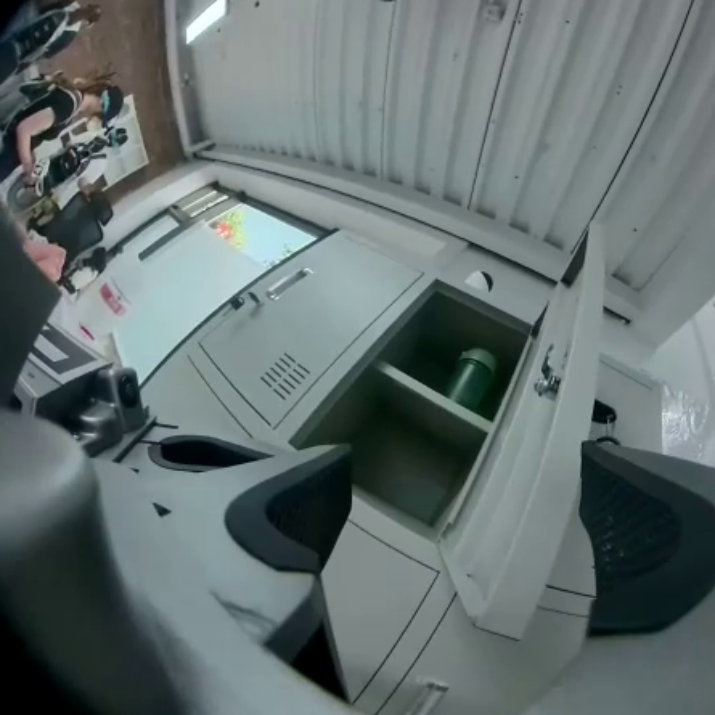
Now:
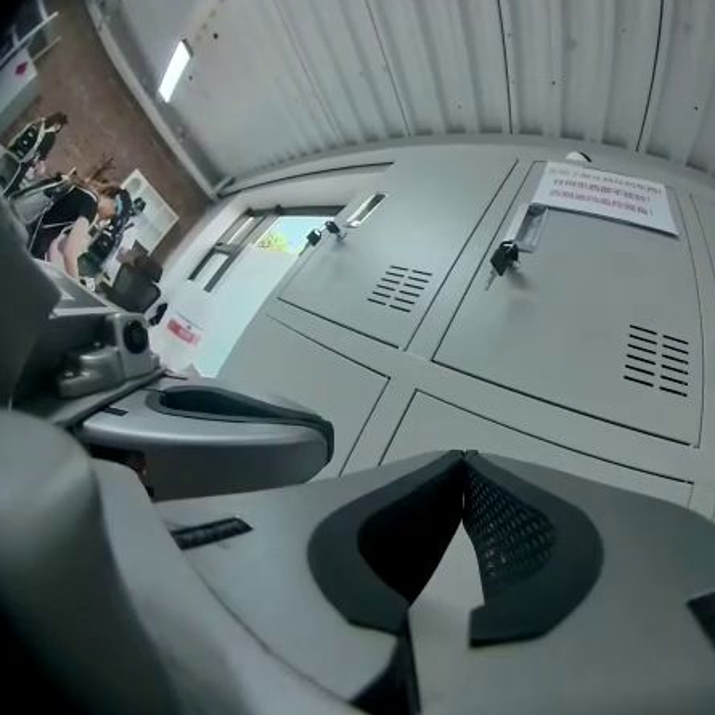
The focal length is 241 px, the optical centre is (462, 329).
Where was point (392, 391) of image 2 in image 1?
hidden
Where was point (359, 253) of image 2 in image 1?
[266, 329]
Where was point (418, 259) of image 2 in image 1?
[305, 355]
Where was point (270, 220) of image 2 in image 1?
[230, 203]
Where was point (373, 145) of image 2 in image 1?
[347, 174]
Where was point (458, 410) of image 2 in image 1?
hidden
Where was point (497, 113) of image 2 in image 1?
[462, 186]
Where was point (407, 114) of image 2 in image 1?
[385, 158]
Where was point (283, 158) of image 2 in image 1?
[265, 148]
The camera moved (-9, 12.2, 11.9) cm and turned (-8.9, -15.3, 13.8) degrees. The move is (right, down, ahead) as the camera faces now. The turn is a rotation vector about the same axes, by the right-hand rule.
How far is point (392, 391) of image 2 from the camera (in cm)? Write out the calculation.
Same point in image 1: hidden, so can't triangulate
Estimated depth ~ 22.2 cm
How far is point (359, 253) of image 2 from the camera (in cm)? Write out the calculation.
Same point in image 1: (266, 329)
Lens distortion: too large to triangulate
Estimated depth ~ 33.5 cm
